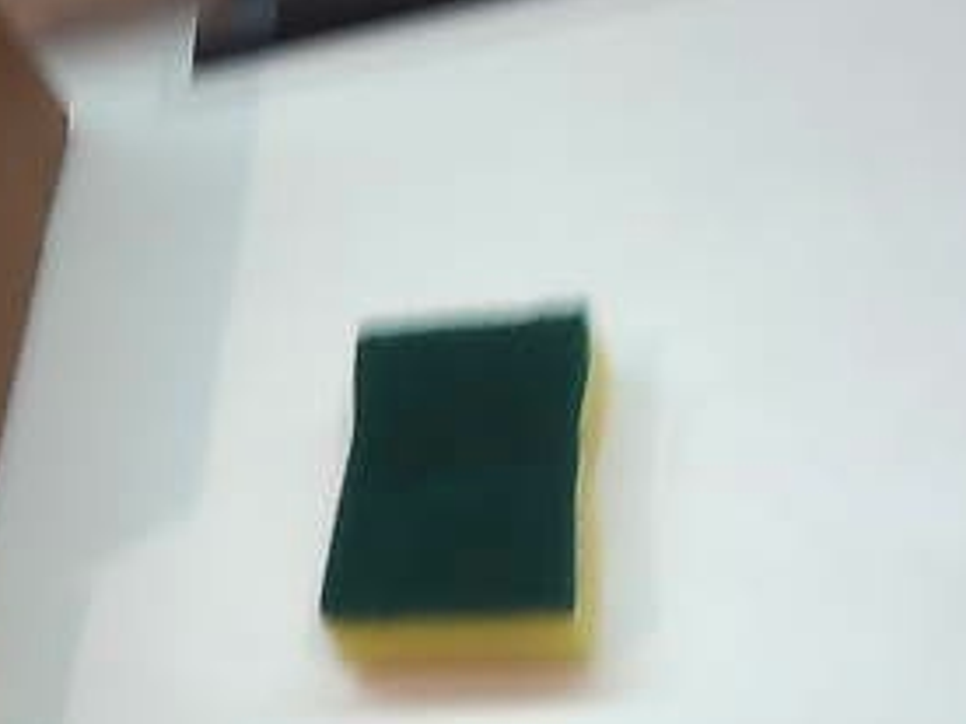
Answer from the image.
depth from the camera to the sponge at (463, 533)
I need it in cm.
Estimated at 42.8 cm.

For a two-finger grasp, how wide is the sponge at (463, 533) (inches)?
roughly 2.7 in

